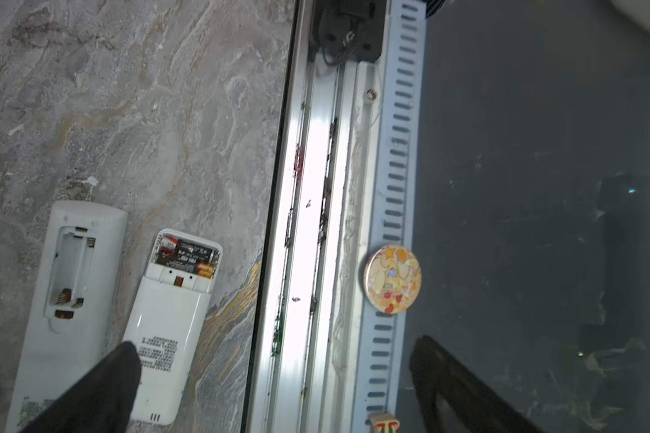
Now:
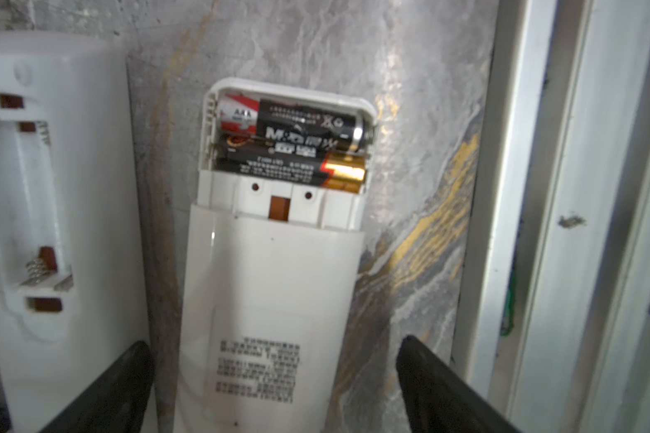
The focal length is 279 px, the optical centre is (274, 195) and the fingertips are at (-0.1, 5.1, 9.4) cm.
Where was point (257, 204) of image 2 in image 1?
[170, 278]
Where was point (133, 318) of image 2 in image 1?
[102, 327]
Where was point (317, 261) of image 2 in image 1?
[190, 304]
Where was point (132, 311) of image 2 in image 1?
[101, 324]
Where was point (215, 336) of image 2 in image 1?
[141, 335]
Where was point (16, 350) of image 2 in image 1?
[40, 337]
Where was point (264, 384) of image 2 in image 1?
[159, 361]
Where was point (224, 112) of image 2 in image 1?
[163, 243]
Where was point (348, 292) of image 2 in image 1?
[202, 319]
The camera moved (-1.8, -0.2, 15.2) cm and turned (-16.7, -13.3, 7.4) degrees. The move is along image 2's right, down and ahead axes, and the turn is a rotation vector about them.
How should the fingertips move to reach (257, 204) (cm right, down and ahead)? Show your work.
Match in image 1: (170, 278)
Lens distortion: small, but non-square pixels can throw off triangulation
Depth by eye ≈ 8.2 cm
Right of the camera = (x - centre x) · depth / focal length = (257 - 274) · 8.2 / 279 = -0.5 cm
Down from the camera = (y - centre y) · depth / focal length = (204 - 195) · 8.2 / 279 = 0.3 cm
Offset = (right, down, depth) - fingertips = (-0.5, 0.3, 8.2) - (-0.1, 5.1, 9.4) = (-0.4, -4.8, -1.2) cm
Between the fingers? no
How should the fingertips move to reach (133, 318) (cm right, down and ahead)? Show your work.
Match in image 1: (102, 327)
Lens distortion: small, but non-square pixels can throw off triangulation
Depth by eye ≈ 9.4 cm
Right of the camera ≈ -4.7 cm
Down from the camera ≈ 3.9 cm
Offset = (right, down, depth) - fingertips = (-4.7, 3.9, 9.4) - (-0.1, 5.1, 9.4) = (-4.6, -1.2, 0.0) cm
Between the fingers? maybe
